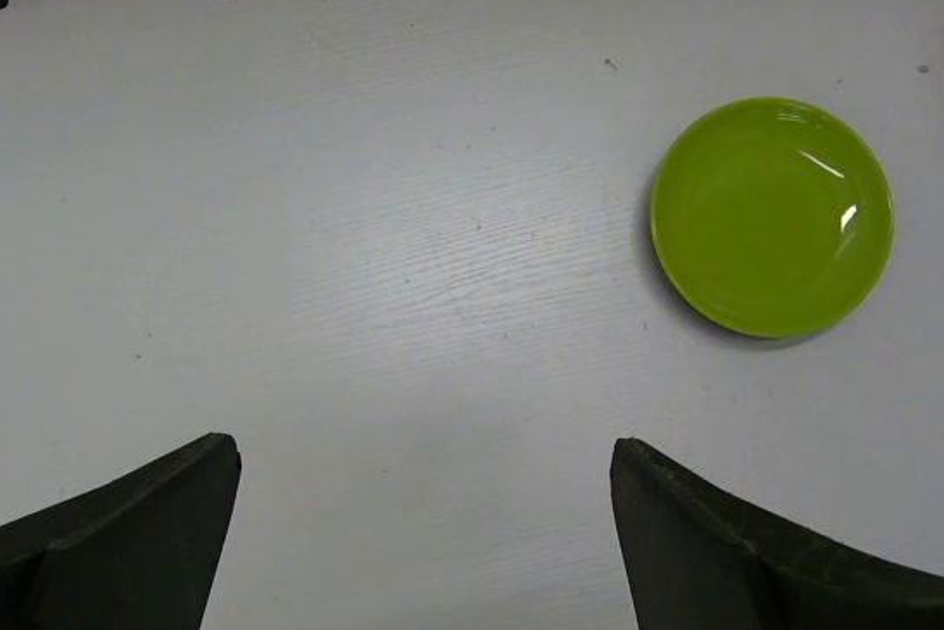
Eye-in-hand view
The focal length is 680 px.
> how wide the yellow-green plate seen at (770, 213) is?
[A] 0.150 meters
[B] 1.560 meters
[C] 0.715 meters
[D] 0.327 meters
[A]
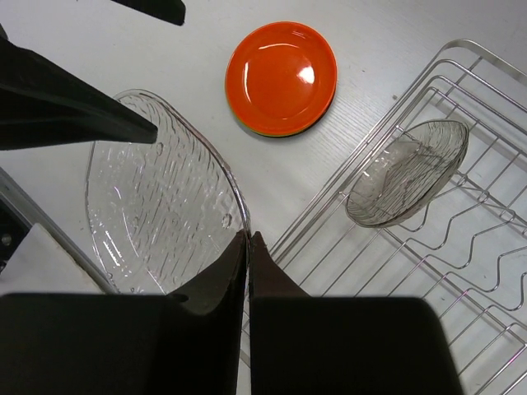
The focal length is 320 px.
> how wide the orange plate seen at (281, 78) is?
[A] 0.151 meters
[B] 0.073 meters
[A]
